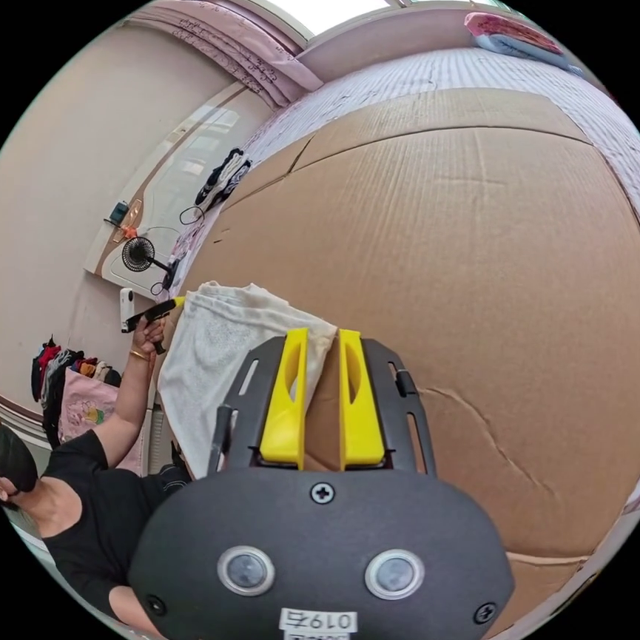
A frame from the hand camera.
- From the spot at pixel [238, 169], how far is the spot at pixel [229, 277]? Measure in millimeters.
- 1046 millimeters or so.
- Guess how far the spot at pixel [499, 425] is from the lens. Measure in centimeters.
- The depth is 12.3 centimeters.
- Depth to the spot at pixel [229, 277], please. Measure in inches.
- 21.5 inches or so.
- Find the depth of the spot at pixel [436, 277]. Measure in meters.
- I'd say 0.206 meters.
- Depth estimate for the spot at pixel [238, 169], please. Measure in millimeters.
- Estimated at 1097 millimeters.
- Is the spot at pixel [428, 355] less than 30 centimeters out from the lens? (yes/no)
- yes
